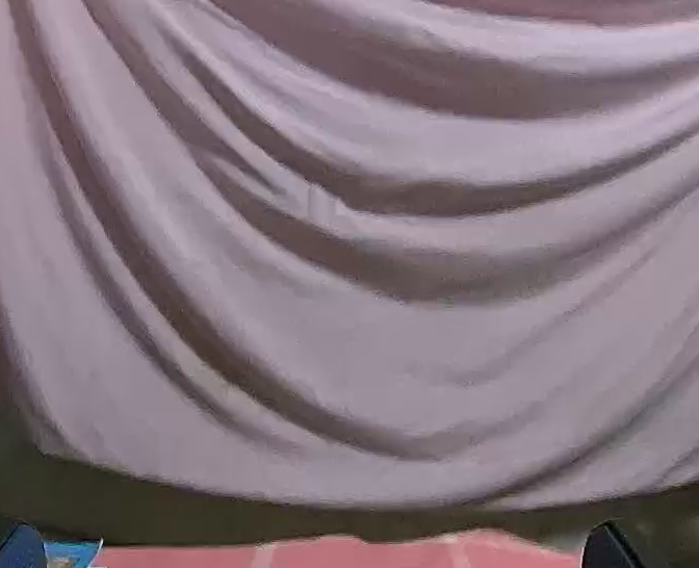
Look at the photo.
> Distance of the surface at x=364, y=73 relative to the surface at x=540, y=45?
a) 299 millimetres b) 825 millimetres c) 496 millimetres
a)
> Distance of the surface at x=227, y=5 relative to the surface at x=539, y=495?
a) 1623 millimetres b) 970 millimetres
b)
> Distance of the surface at x=667, y=461 relative to the surface at x=157, y=516?
a) 238 millimetres b) 1877 millimetres c) 474 millimetres d) 943 millimetres
d)
> Is the camera more than 1500 millimetres away from the surface at x=227, y=5?
a) Yes b) No
b)
> Quick one: depth of the surface at x=157, y=516?
a) 1056 millimetres b) 1922 millimetres
a)
